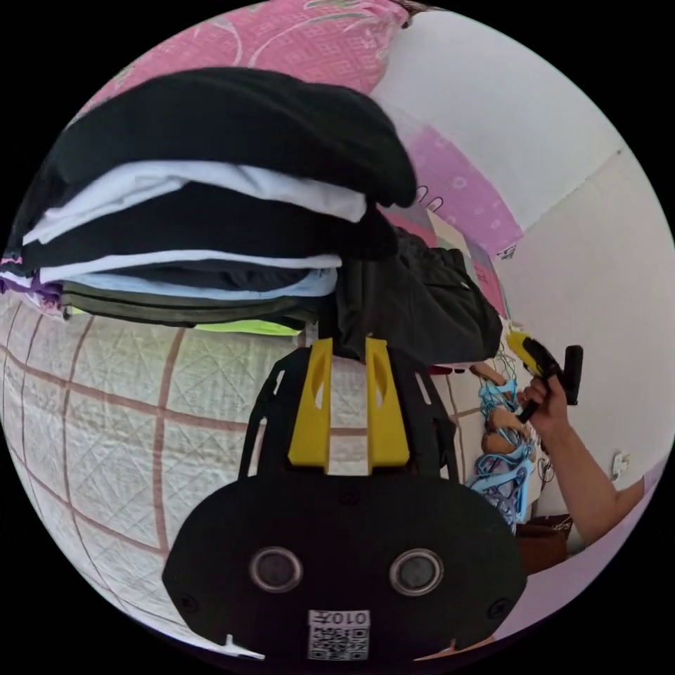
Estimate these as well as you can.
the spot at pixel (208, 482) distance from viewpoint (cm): 18.4
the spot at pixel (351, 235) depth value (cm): 11.7
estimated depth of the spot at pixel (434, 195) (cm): 91.6
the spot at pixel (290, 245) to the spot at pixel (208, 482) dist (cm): 28.9
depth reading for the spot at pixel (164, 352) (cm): 21.7
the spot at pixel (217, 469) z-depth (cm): 19.8
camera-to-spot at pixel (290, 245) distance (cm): 11.0
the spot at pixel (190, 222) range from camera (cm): 7.7
